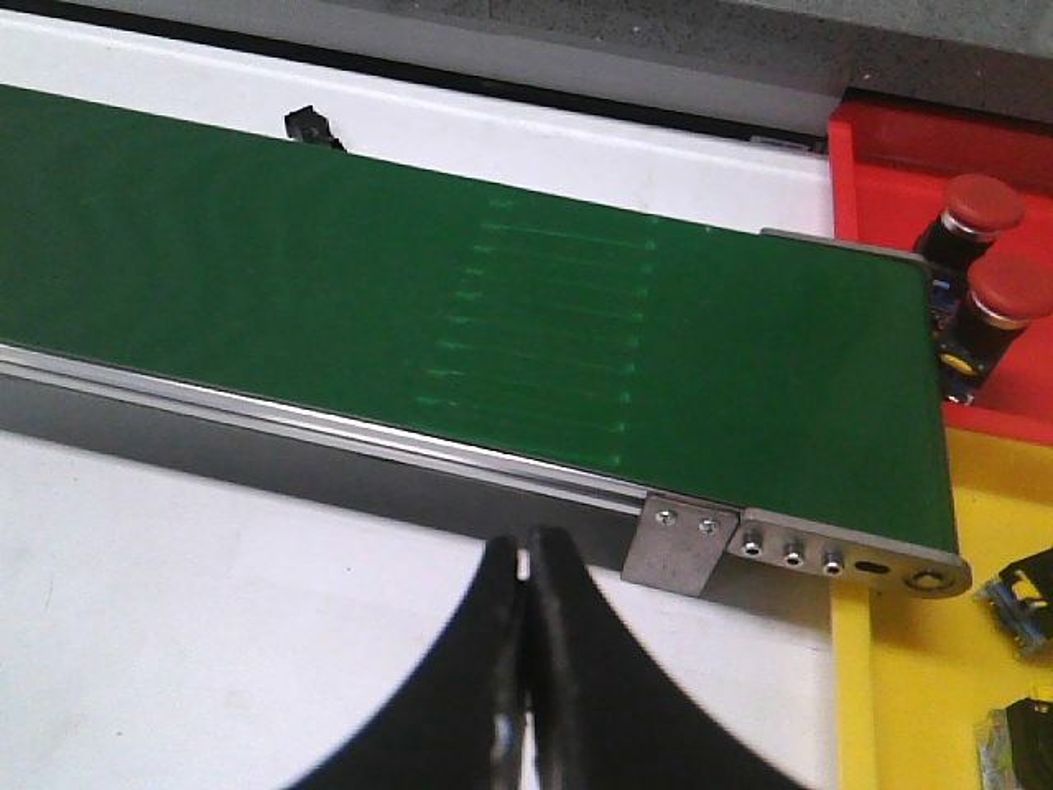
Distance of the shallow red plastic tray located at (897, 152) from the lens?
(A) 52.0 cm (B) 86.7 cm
A
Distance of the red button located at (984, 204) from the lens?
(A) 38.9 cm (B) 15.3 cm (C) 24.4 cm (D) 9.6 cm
A
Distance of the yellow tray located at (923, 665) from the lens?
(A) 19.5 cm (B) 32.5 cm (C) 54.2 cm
B
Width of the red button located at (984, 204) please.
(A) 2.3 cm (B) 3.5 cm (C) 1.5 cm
B
